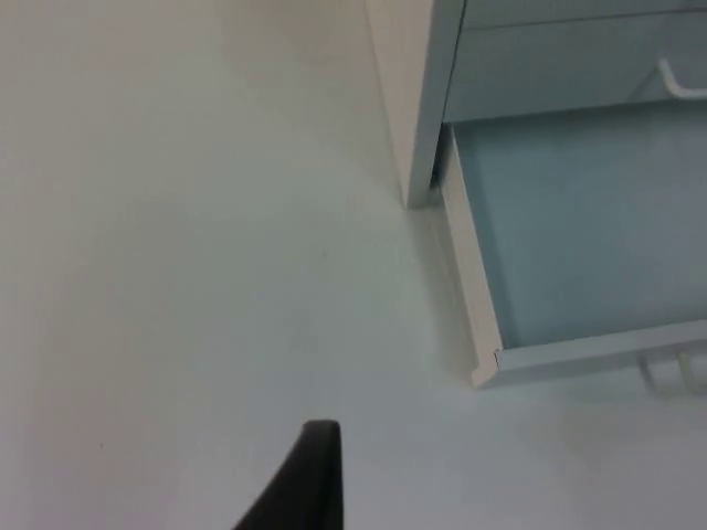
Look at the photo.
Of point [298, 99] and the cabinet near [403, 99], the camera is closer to the cabinet near [403, 99].
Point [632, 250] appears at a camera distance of 19.2 inches.
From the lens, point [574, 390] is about 17.6 inches away.
